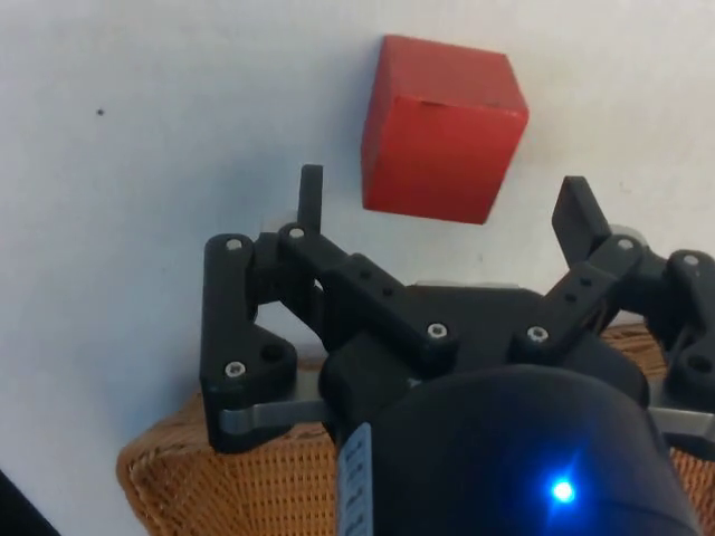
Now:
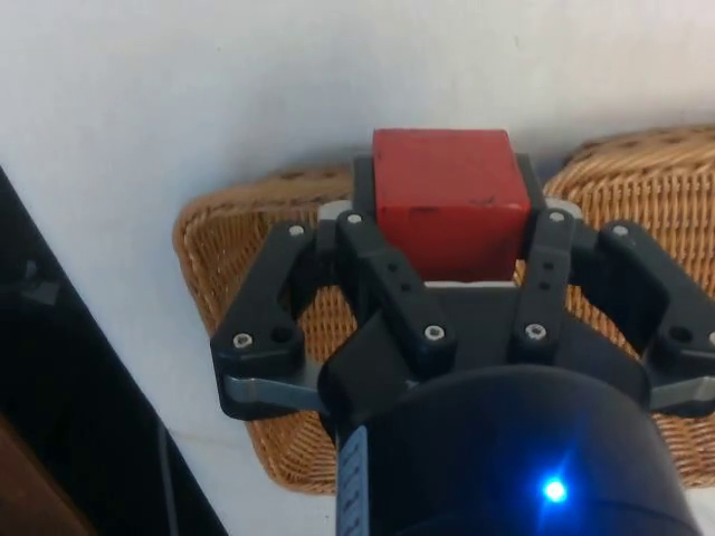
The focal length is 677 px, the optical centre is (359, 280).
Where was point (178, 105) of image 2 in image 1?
[116, 317]
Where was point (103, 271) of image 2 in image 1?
[33, 459]
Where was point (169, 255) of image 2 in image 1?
[107, 442]
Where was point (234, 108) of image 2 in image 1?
[179, 318]
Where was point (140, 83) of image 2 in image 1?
[72, 299]
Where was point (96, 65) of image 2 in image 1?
[21, 284]
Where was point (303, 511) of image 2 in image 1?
out of view
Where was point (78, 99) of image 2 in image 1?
[0, 315]
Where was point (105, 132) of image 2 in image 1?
[32, 342]
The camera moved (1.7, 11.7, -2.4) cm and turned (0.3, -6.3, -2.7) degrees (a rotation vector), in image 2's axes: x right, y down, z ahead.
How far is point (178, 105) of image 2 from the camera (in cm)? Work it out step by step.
Match in image 1: (116, 317)
Lens distortion: small
With the camera's turn undone = (116, 317) rotated by (-0.3, 6.3, 2.7) degrees = (196, 310)
Shift in y = 310 − 105 = 205 px
Pixels from centre = 310 − 280 = 30 px
Depth = (focal length × move down − pixels from centre × move ahead) / shift = (677 × 11.7 − 30 × (-2.4)) / 205 = (7920.9 − (-72)) / 205 = 7992.9 / 205 = 39.0 cm
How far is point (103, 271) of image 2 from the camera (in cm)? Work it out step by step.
Match in image 1: (33, 459)
Lens distortion: small
With the camera's turn undone = (33, 459) rotated by (-0.3, 6.3, 2.7) degrees = (112, 441)
Shift in y = 441 − 271 = 170 px
Pixels from centre = 441 − 280 = 161 px
Depth = (focal length × move down − pixels from centre × move ahead) / shift = (677 × 11.7 − 161 × (-2.4)) / 170 = (7920.9 − (-386.4)) / 170 = 8307.3 / 170 = 48.9 cm
